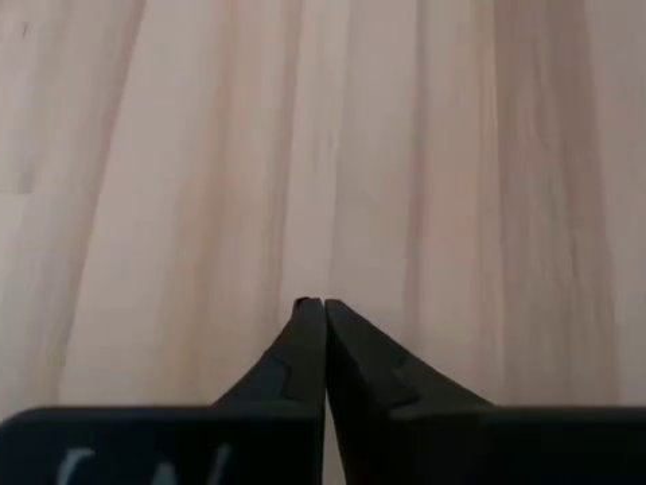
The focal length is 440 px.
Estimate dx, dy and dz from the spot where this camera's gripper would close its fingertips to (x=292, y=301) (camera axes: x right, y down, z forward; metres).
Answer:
(-0.009, -0.005, 0.006)

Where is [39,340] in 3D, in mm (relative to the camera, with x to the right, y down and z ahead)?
(-77, 27, 111)

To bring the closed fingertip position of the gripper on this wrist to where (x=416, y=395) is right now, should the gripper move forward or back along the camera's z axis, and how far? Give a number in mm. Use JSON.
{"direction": "back", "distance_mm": 48}

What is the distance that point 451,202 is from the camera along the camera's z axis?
12.4 cm

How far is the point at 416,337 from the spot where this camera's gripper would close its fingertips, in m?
0.024

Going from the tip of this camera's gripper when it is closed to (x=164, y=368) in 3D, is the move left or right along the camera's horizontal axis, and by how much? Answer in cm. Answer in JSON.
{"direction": "left", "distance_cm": 4.2}

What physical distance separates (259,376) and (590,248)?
0.099m

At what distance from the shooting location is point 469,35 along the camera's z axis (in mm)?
140

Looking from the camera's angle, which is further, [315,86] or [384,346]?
[315,86]

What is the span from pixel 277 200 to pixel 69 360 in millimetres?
71

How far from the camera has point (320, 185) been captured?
125 millimetres

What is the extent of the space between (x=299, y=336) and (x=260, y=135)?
70 mm

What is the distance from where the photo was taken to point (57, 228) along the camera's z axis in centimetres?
12.0

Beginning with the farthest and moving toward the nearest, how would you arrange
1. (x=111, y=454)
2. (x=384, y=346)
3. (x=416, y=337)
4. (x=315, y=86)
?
(x=315, y=86)
(x=416, y=337)
(x=384, y=346)
(x=111, y=454)

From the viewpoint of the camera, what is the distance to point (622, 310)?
0.116 meters

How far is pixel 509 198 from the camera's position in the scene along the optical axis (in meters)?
0.125

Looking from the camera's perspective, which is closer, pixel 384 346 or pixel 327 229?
pixel 384 346

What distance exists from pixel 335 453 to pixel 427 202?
0.070 meters

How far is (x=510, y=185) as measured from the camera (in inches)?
4.95

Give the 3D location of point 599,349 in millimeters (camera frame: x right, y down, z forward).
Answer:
(69, 27, 113)

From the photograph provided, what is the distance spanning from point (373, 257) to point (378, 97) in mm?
50

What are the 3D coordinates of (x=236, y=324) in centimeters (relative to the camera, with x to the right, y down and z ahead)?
(-2.3, 2.2, 11.4)

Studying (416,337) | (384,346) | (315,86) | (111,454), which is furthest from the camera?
(315,86)

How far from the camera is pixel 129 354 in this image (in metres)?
0.111

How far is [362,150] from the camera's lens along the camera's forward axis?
0.128 m

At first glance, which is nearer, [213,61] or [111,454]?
[111,454]

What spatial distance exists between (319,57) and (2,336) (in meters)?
0.123
